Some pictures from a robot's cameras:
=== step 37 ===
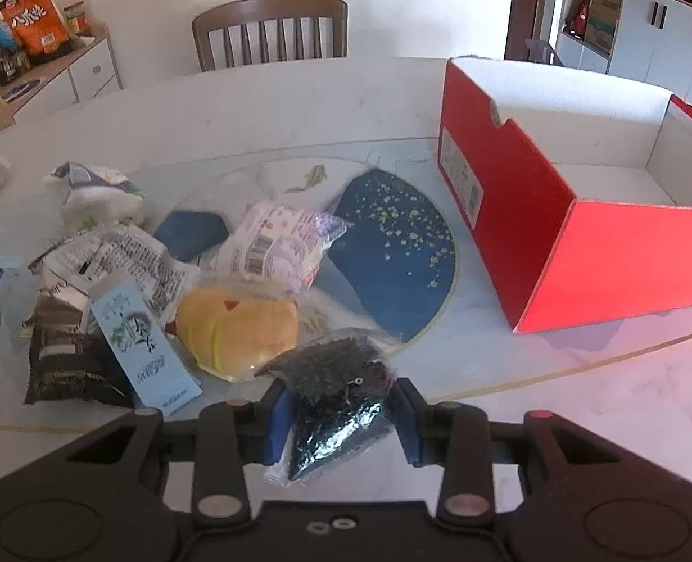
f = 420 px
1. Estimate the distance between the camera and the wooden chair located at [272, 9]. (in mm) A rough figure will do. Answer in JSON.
{"result_mm": 1018}
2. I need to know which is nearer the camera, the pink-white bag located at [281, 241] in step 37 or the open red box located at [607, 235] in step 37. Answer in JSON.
{"result": "open red box"}
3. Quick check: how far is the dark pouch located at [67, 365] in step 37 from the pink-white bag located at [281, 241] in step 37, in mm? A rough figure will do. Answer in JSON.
{"result_mm": 150}
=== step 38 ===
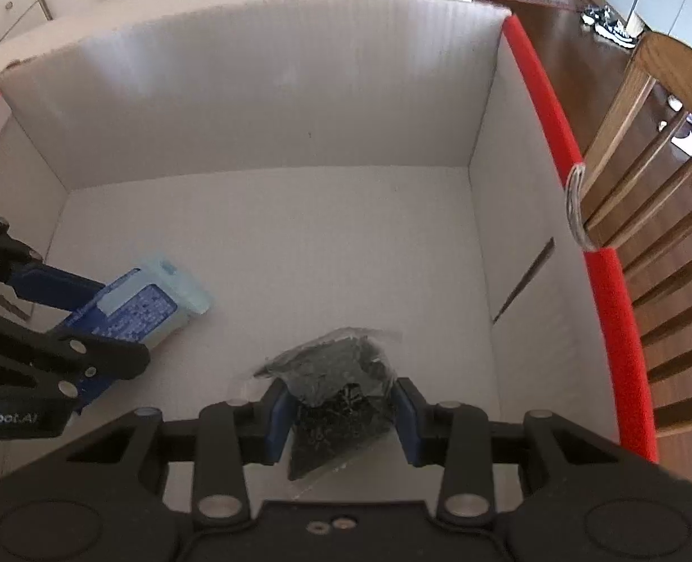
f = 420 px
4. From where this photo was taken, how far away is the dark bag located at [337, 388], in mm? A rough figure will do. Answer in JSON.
{"result_mm": 133}
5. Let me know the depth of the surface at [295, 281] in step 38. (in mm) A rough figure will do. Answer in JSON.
{"result_mm": 212}
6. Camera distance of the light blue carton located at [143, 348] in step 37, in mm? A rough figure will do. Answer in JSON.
{"result_mm": 207}
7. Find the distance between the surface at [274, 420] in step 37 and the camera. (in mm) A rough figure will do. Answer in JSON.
{"result_mm": 101}
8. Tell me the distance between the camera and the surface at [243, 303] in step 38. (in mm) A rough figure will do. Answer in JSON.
{"result_mm": 208}
